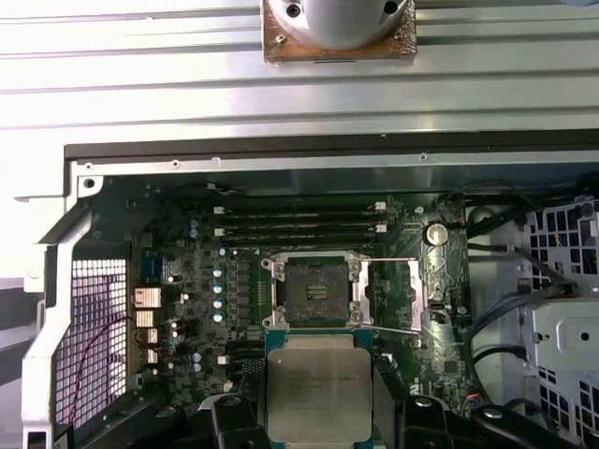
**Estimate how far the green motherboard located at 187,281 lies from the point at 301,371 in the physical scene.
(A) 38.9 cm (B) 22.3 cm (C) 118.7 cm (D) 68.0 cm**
B

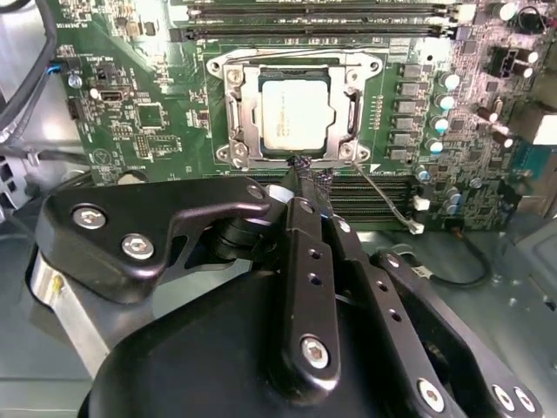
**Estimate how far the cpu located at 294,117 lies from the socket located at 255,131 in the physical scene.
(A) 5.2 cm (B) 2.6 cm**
B

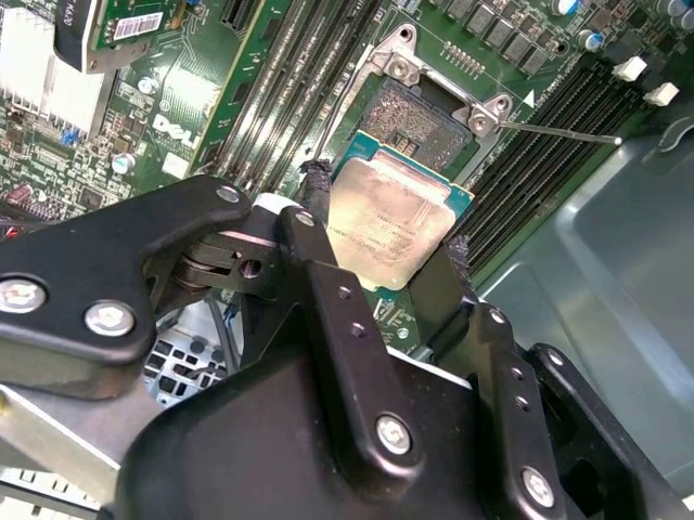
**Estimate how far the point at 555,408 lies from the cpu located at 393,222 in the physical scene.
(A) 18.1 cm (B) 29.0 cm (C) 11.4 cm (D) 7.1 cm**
D

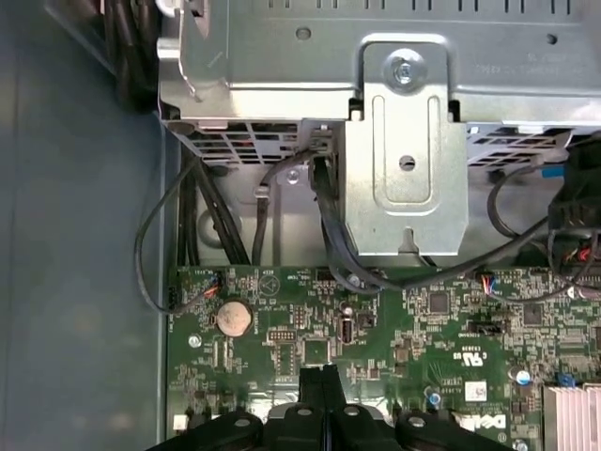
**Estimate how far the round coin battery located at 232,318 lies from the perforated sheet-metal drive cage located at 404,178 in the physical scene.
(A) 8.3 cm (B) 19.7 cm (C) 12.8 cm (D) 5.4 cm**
C

